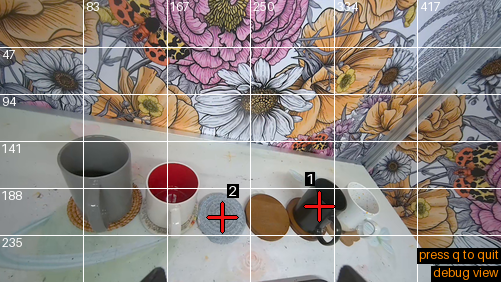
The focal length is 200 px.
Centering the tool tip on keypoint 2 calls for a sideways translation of 6.2 cm to the left.
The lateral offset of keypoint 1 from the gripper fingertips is 14.2 cm to the right.
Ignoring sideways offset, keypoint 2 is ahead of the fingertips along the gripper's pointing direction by 26.3 cm.
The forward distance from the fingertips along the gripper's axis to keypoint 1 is 27.0 cm.
